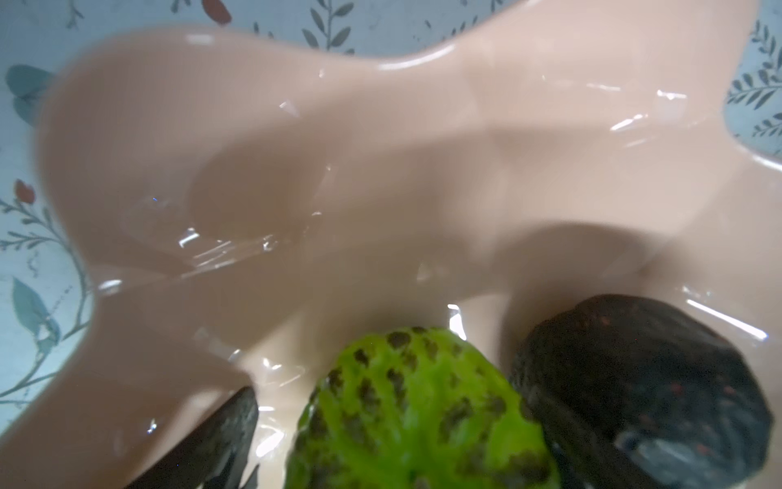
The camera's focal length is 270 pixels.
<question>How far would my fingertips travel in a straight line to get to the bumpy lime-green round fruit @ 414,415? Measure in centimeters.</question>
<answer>Looks like 3.1 cm.</answer>
